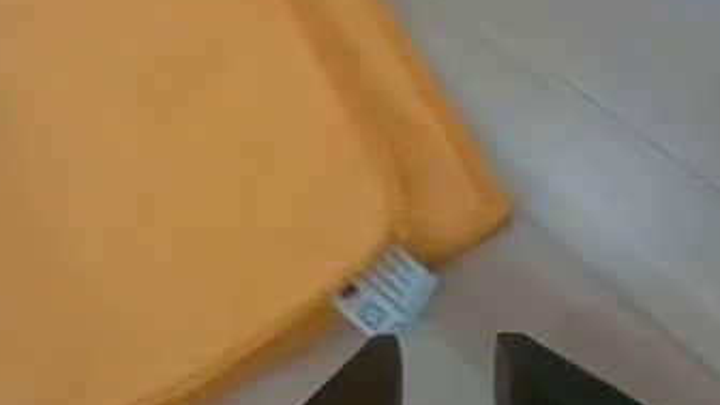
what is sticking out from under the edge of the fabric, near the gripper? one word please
tag
If I'm looking through this camera, how far away is point column 333, row 127?
around 17.2 cm
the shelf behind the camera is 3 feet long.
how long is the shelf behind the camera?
the shelf is 3 feet long.
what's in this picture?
a folded orange cloth with a small white tag lies on a pale surface, with the dark tips of a gripper at the bottom edge.
